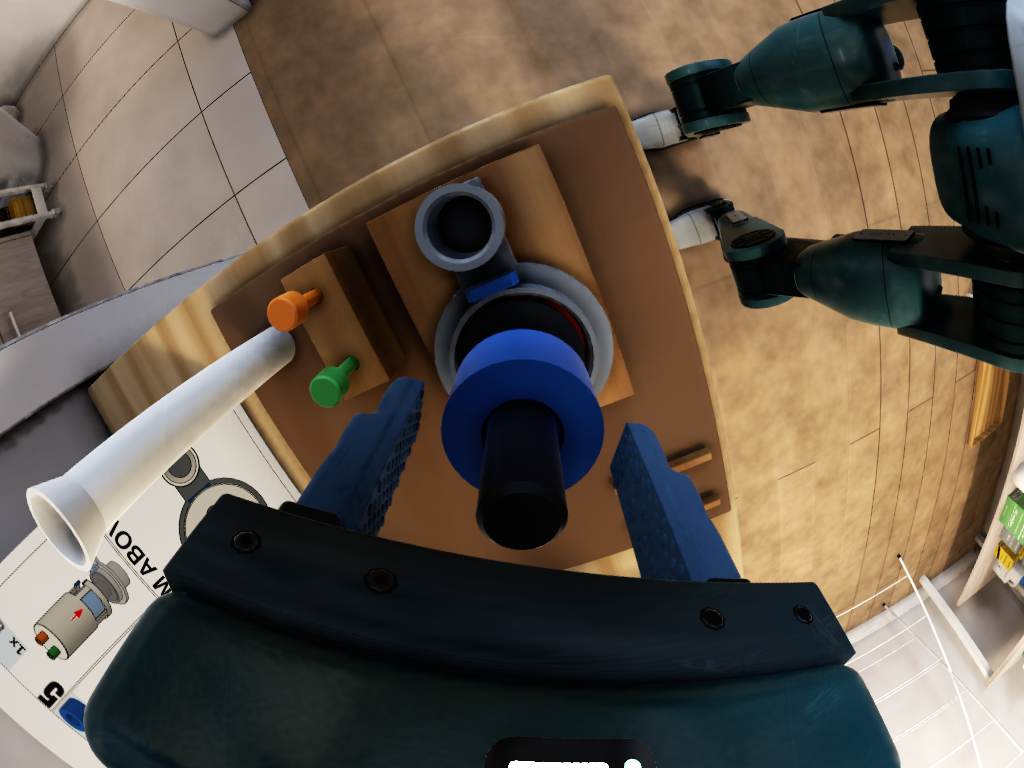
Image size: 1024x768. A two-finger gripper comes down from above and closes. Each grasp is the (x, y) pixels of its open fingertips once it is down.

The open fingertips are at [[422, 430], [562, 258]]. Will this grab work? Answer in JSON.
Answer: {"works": false, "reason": "slips"}

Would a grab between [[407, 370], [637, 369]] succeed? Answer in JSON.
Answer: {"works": false, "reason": "slips"}

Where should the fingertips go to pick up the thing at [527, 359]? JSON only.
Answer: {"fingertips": [[432, 420], [610, 465]]}

